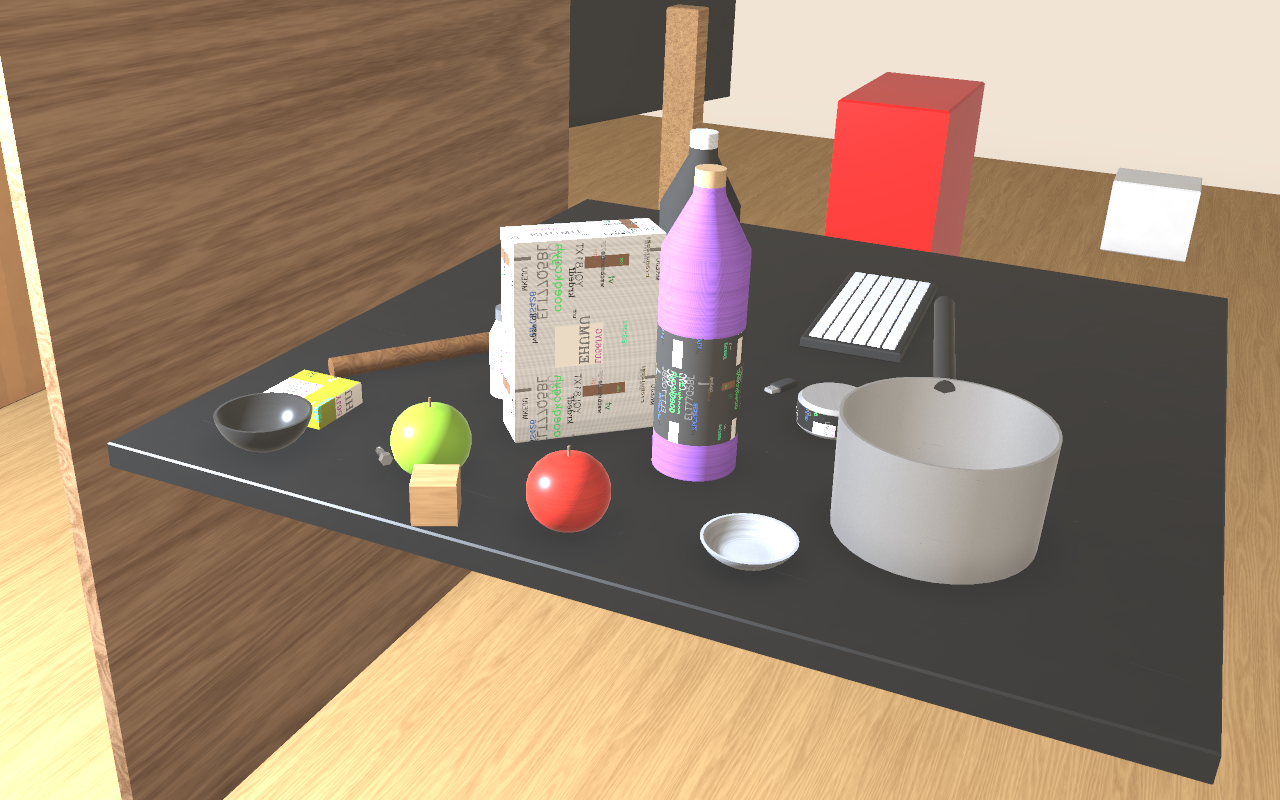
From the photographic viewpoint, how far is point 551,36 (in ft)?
6.728

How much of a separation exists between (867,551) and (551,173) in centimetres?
123.5

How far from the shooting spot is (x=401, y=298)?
66.57 inches

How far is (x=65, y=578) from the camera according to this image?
2108 millimetres

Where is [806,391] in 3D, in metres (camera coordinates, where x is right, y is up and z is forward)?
(0.187, 0.010, 1.360)

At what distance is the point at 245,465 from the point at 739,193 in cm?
359.7

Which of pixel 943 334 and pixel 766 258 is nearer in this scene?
pixel 943 334

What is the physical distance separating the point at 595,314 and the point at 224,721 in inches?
31.43

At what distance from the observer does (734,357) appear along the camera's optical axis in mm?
1190

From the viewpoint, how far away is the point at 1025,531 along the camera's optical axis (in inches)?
42.23

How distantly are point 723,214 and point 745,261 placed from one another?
0.050m

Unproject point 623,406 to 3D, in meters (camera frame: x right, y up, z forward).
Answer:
(-0.018, -0.007, 1.320)

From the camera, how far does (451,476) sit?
113.2cm

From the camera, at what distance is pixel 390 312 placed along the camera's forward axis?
1639mm

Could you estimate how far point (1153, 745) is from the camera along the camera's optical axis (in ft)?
2.950

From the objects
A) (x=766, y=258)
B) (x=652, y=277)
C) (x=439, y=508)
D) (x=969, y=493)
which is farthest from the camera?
(x=766, y=258)

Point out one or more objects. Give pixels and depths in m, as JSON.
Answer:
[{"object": "box", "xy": [323, 395], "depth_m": 1.326}, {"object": "cube", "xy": [435, 495], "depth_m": 1.119}]

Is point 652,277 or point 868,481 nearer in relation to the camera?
point 868,481
